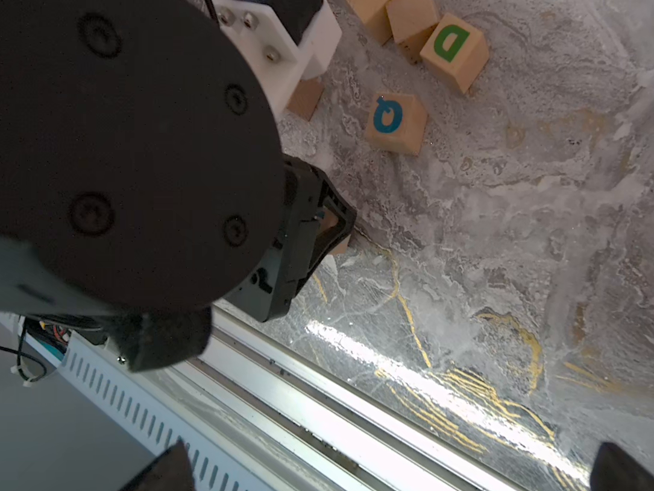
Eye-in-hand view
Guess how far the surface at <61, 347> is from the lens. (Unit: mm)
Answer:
Close to 455 mm.
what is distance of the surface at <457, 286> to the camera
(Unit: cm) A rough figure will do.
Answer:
About 26 cm from the camera.
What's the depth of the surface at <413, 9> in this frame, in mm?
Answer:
It's about 256 mm away.
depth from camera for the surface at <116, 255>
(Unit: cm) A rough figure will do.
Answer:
Roughly 7 cm from the viewpoint.
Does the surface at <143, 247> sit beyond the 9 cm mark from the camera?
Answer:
No
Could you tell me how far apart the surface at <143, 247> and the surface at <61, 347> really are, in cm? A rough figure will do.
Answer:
~46 cm
